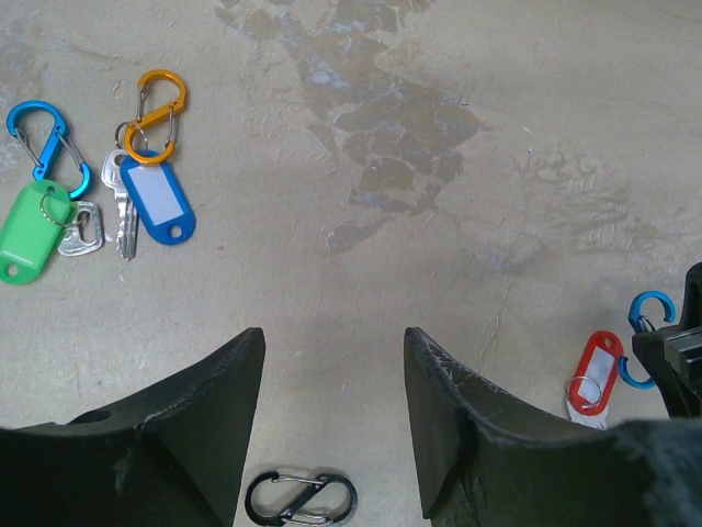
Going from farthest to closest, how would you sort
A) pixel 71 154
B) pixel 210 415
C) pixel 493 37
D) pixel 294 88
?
pixel 493 37
pixel 294 88
pixel 71 154
pixel 210 415

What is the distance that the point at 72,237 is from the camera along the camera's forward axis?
0.637 ft

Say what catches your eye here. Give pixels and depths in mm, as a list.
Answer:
- green-tagged key (27, 236): 186 mm
- red tag (595, 371): 234 mm
- black S-clip (299, 497): 194 mm
- blue-tagged key (159, 204): 201 mm
- orange clip (155, 108): 212 mm
- blue clip (44, 137): 199 mm

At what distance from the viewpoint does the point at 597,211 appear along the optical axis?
0.25 meters

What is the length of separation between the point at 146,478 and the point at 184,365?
143 mm

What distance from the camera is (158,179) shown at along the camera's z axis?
203 mm

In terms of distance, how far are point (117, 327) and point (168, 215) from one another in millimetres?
56

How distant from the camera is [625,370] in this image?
0.23 m

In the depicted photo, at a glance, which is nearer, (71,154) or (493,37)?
(71,154)

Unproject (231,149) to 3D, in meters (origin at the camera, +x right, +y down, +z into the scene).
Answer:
(-0.063, -0.059, 0.216)

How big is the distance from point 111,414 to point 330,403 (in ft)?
0.47

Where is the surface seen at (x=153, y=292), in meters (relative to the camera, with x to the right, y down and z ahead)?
(-0.095, 0.012, 0.199)

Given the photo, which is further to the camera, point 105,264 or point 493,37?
point 493,37

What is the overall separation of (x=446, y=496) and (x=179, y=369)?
0.15 meters

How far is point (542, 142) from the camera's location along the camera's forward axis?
0.823 feet

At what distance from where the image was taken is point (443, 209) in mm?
232

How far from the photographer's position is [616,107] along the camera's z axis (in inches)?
10.43

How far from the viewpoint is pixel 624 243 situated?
251 mm
